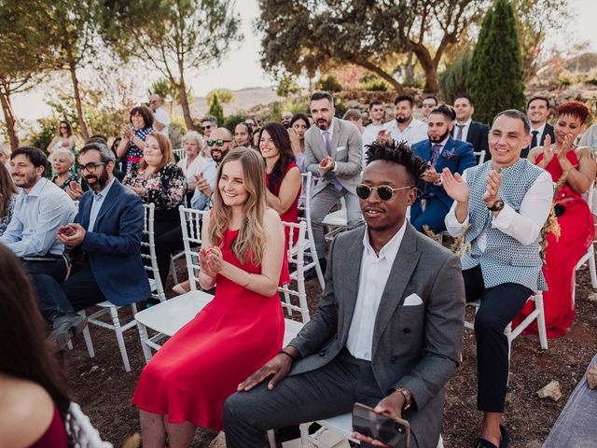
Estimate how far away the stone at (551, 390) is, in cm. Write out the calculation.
Edges: (536, 392), (561, 392)
True size: about 17.0 cm
Size in pixels = 561 - 536 = 25 px
Focal length: about 440 px
Distance = focal length * true size / size in pixels = 440 * 17.0 / 25 = 299.2 cm
